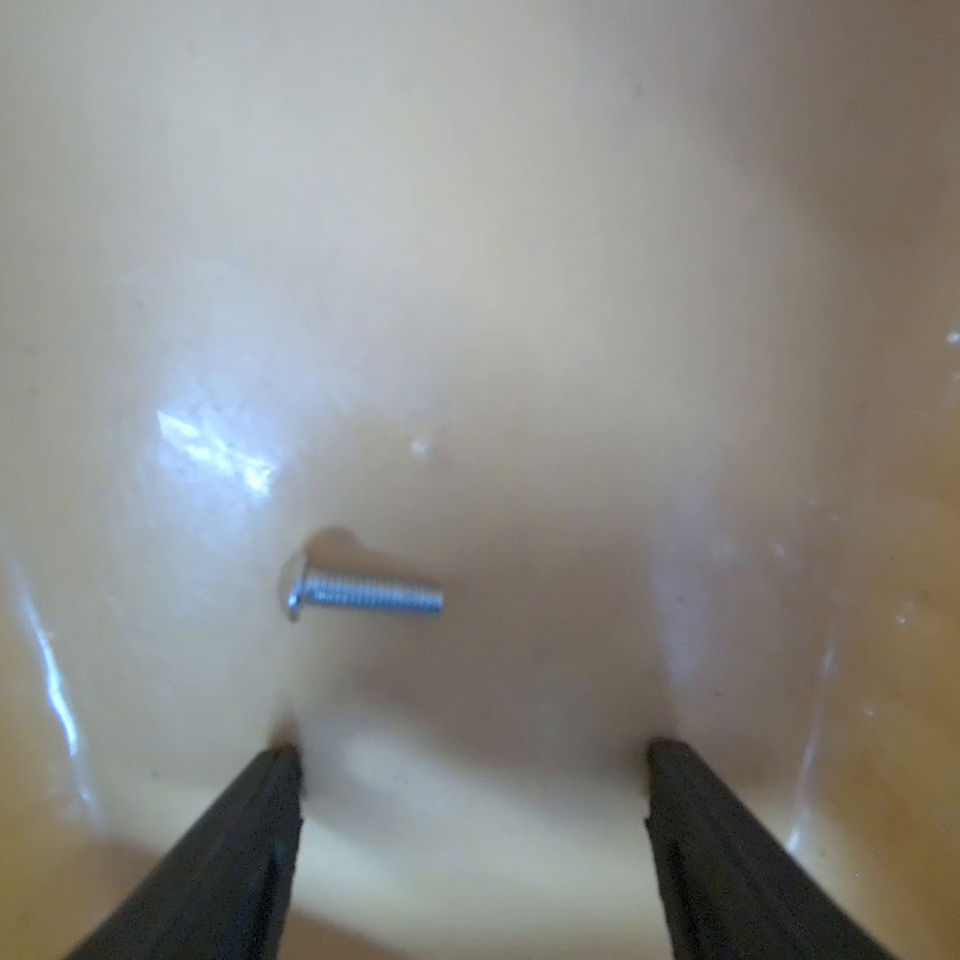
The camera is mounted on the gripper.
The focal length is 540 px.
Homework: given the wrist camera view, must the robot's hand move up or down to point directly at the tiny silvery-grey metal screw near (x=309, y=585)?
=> Up.
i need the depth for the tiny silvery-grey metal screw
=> Approximately 0.081 meters.
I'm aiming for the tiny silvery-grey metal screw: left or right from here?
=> Left.
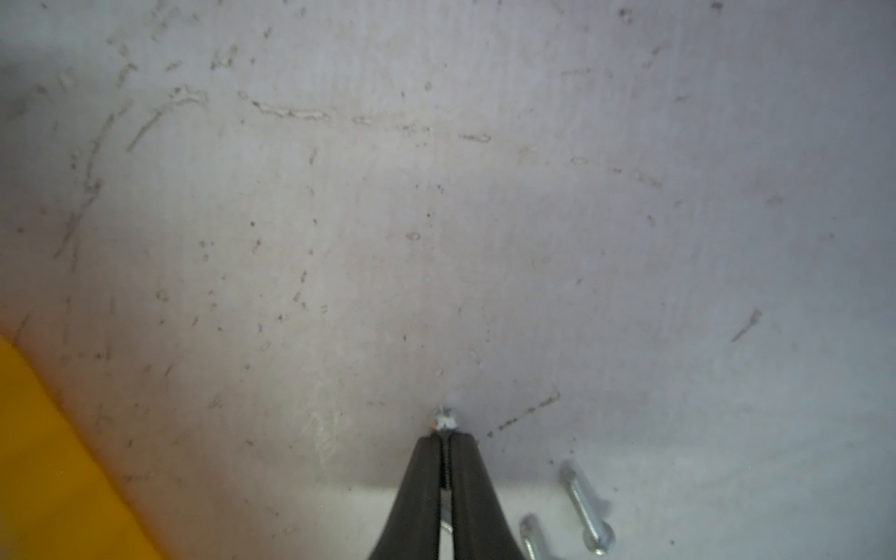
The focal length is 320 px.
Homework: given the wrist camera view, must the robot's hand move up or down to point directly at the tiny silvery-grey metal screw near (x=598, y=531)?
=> Down.
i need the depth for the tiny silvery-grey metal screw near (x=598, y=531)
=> Approximately 0.106 meters.
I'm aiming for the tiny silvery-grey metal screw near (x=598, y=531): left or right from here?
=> Right.
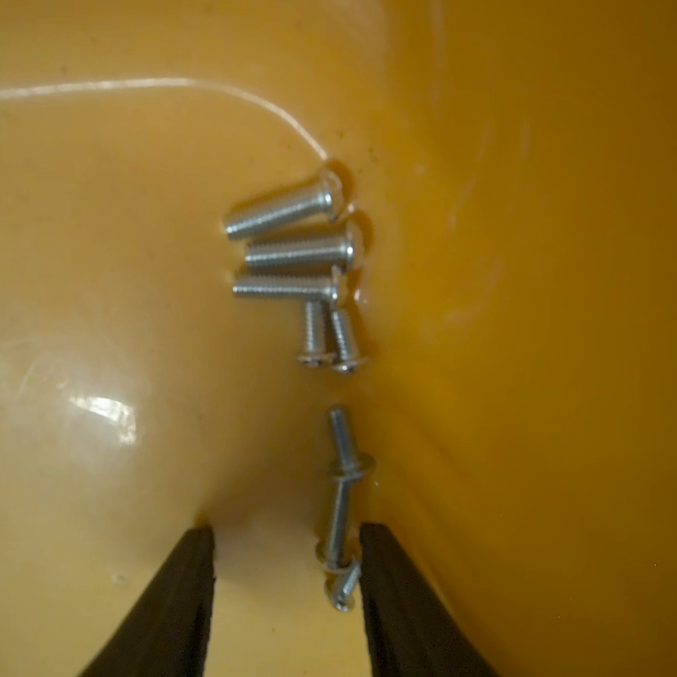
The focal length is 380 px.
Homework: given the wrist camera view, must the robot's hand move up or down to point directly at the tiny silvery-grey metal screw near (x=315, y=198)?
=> Up.
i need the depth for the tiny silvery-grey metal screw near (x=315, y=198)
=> Approximately 0.076 meters.
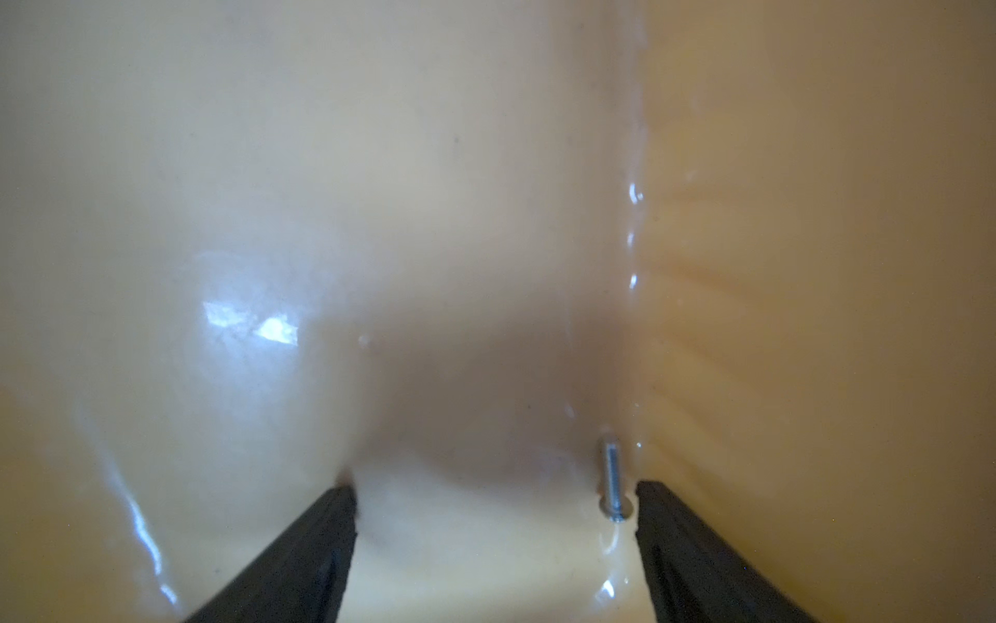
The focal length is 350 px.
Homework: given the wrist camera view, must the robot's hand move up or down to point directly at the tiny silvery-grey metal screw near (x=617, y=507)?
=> Down.
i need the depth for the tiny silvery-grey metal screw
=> Approximately 0.110 meters.
